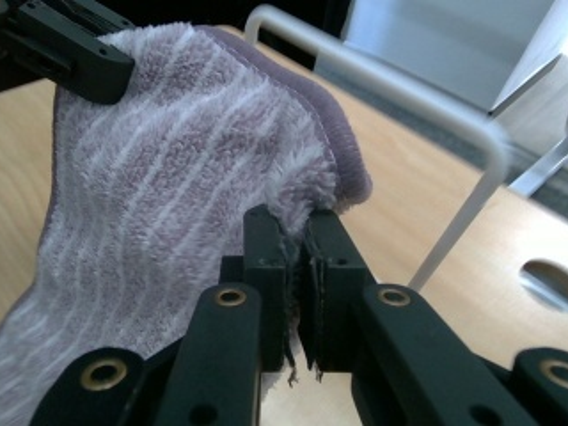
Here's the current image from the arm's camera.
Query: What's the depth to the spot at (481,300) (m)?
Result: 0.323
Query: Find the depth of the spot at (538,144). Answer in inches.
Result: 60.8
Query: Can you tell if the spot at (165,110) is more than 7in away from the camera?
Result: No.
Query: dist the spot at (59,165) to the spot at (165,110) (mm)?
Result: 61
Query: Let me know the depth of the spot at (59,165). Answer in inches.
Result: 6.2
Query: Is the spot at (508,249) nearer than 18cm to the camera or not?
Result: No.
